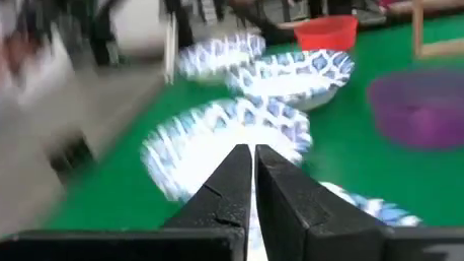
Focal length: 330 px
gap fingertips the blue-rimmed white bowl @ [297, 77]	16.8 inches
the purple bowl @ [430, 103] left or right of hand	right
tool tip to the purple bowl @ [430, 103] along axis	11.5 inches
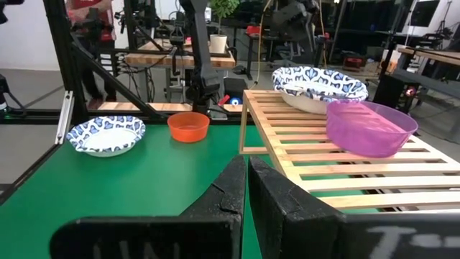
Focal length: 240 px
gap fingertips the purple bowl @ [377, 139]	10.4 inches
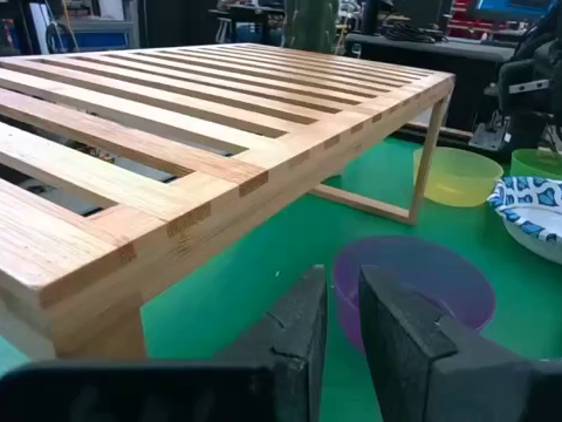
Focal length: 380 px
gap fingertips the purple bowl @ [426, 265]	9.0 inches
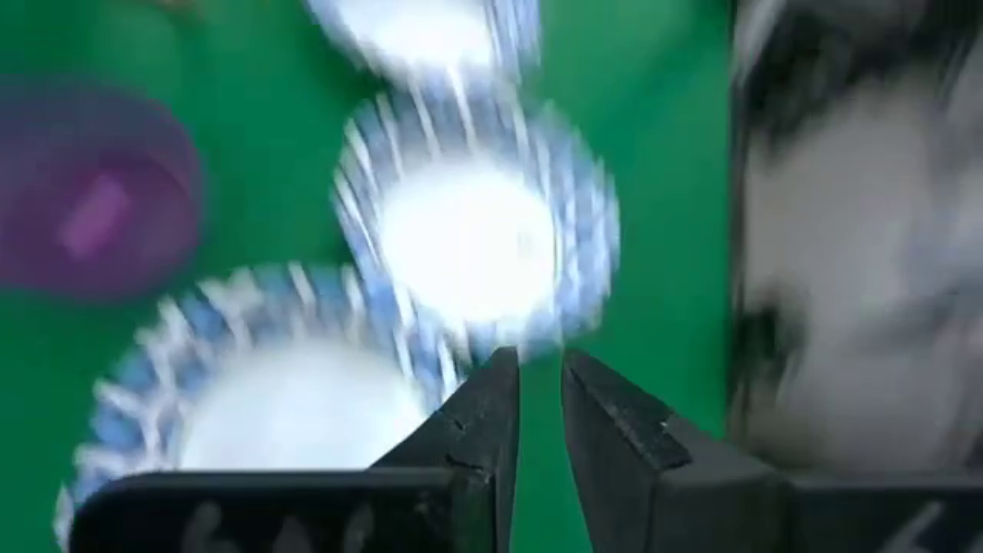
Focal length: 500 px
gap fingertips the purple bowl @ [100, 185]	11.7 inches
